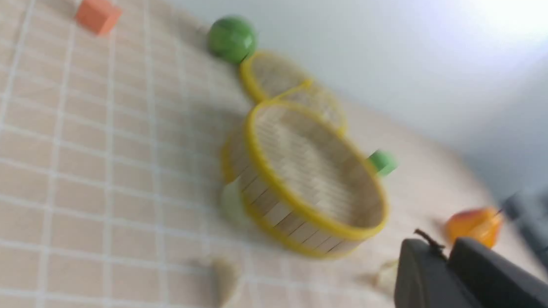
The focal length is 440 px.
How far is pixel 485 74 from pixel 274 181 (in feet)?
2.388

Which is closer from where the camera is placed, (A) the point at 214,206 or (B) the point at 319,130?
(A) the point at 214,206

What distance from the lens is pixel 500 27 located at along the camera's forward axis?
897mm

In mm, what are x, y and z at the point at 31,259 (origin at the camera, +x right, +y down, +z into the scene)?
(-174, 76, 317)

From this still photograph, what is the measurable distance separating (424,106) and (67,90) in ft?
2.572

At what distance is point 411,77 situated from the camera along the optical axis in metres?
0.938

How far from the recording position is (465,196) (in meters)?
1.019

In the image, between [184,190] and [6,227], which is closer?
[6,227]

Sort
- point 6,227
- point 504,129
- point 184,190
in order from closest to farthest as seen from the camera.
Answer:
point 6,227 < point 184,190 < point 504,129

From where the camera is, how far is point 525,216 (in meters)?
1.127

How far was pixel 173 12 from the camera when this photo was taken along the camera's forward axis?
706mm

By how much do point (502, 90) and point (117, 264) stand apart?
952 mm

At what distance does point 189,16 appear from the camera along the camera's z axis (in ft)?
2.396

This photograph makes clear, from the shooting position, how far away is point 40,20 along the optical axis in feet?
1.608

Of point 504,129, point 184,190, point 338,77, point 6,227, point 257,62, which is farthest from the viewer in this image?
point 504,129

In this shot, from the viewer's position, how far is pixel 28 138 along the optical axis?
38.4 cm

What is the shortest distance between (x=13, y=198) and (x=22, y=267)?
59 millimetres

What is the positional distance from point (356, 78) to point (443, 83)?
0.205m

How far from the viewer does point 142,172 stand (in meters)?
0.439

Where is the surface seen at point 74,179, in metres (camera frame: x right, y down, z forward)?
(-0.173, 0.022, 0.386)

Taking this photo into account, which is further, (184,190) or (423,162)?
(423,162)

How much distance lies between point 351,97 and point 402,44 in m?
0.147

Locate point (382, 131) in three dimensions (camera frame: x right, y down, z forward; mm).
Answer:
(236, -49, 969)
